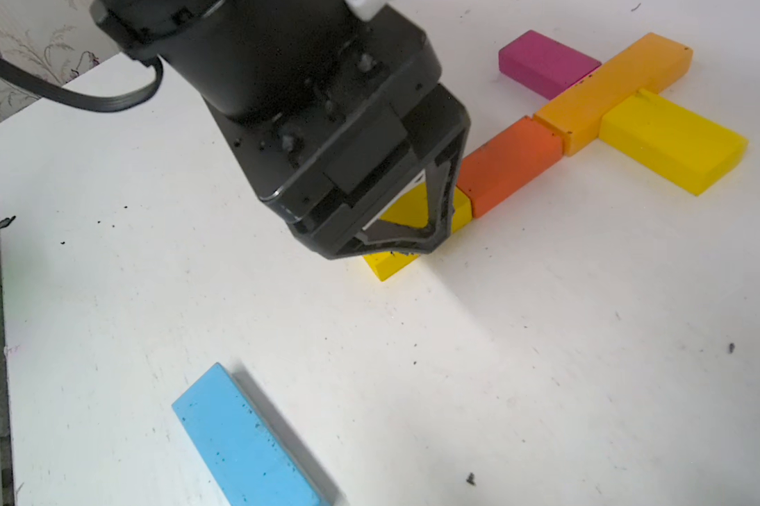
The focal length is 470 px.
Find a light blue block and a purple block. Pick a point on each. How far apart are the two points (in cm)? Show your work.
Light blue block: at (275, 498), depth: about 18.6 cm
Purple block: at (539, 62), depth: about 29.5 cm
Difference across the image: about 25.3 cm
Depth difference = 29.5 - 18.6 = 10.9 cm
Straight-line distance = sqrt(difference across the image^2 + depth difference^2) = sqrt(25.3^2 + 10.9^2) = 27.5 cm
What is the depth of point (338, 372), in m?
0.225
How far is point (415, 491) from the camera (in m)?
0.187
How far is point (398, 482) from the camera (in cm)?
19.1
